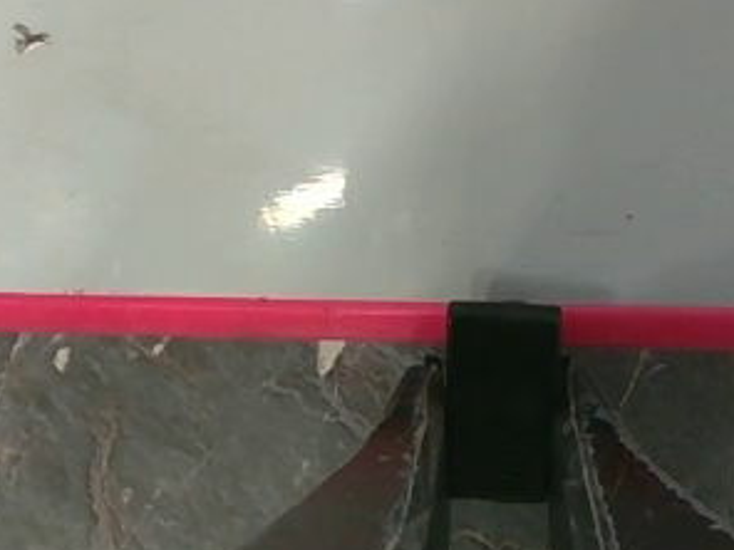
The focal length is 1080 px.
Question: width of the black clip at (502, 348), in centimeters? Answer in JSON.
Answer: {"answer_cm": 1.3}

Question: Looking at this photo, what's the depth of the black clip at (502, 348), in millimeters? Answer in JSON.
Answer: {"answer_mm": 124}

